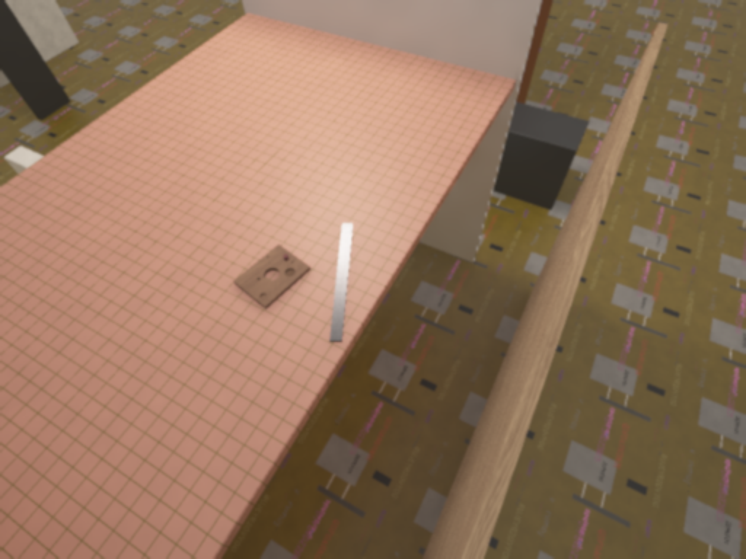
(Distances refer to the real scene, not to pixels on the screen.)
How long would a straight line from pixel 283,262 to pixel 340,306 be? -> ~16.3 centimetres
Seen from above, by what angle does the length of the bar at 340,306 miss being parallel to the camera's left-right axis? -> ~88 deg
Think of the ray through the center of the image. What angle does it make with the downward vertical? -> ~35 deg
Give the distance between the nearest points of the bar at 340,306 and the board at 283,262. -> ~5.6 centimetres
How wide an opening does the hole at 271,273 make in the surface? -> ~3.3 centimetres
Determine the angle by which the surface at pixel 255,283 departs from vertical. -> ~89 deg
